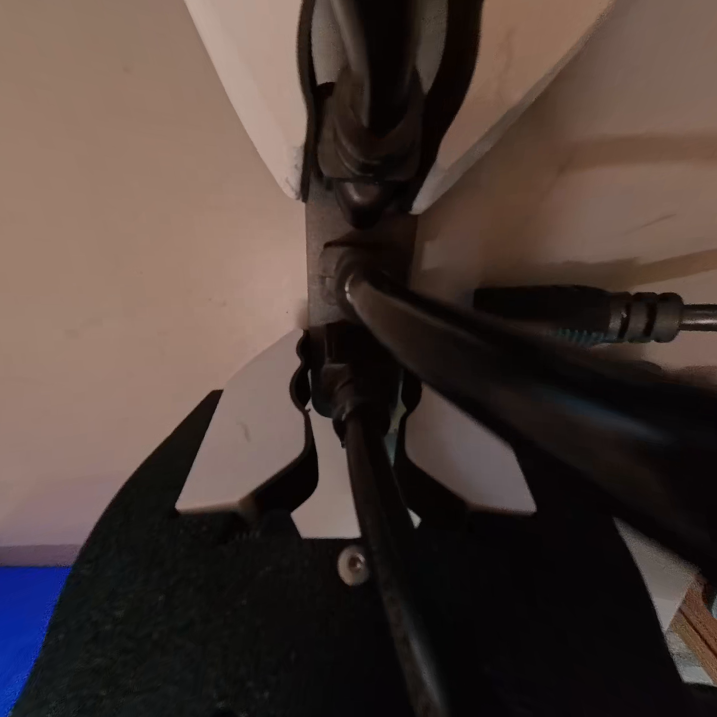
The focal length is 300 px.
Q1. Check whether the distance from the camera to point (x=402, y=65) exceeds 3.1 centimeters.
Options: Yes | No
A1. Yes

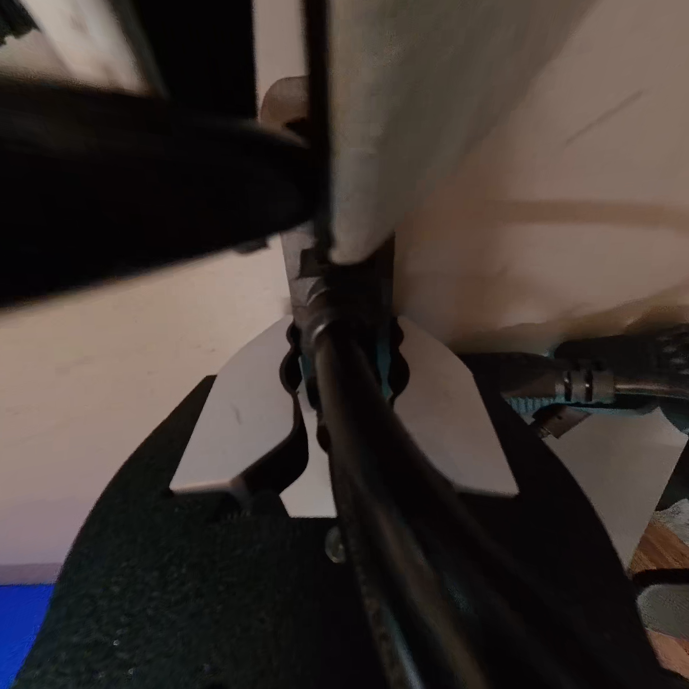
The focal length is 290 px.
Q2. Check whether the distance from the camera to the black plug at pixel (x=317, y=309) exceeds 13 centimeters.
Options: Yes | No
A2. No

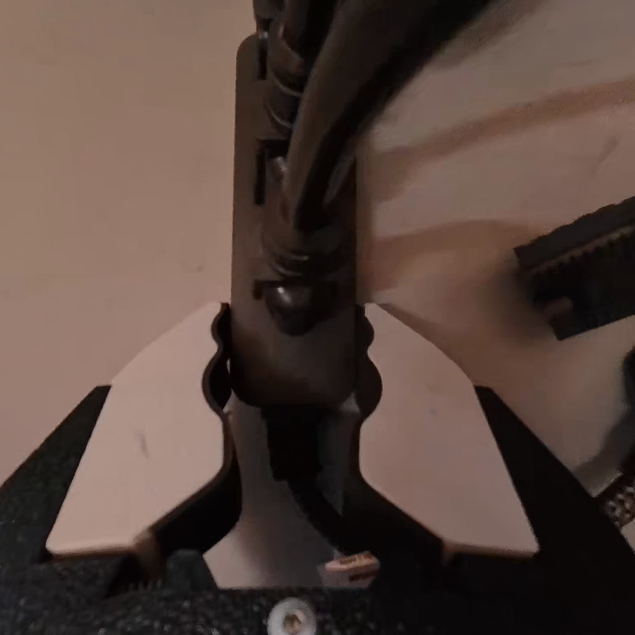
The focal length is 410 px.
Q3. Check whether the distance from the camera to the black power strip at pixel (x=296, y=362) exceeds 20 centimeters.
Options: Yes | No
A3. No

